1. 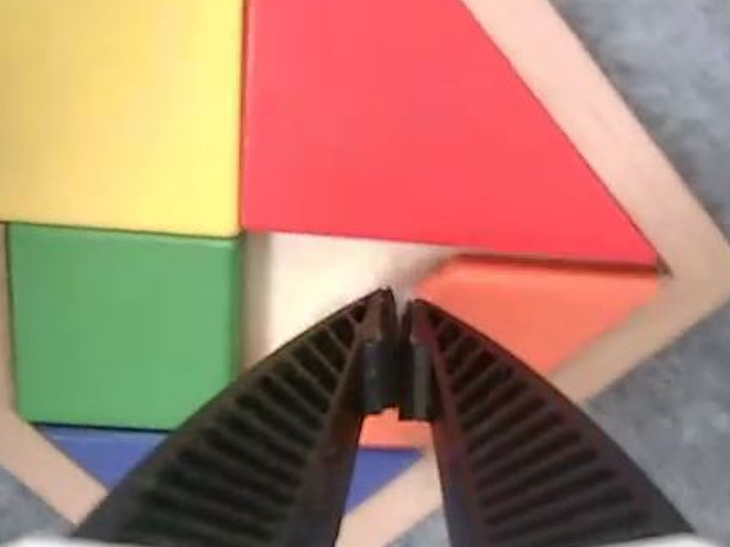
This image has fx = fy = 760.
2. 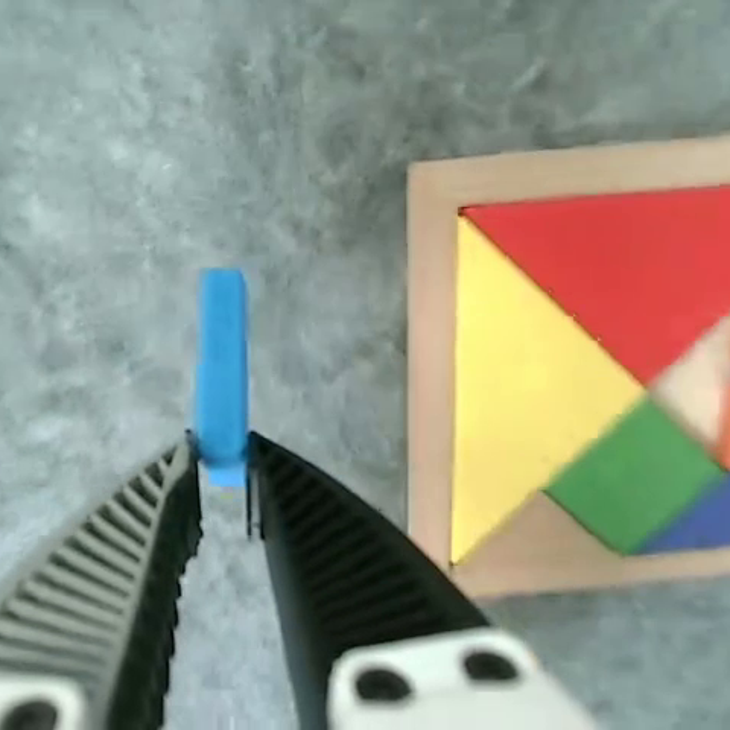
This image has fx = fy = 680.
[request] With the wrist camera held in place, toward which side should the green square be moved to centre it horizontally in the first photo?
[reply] right
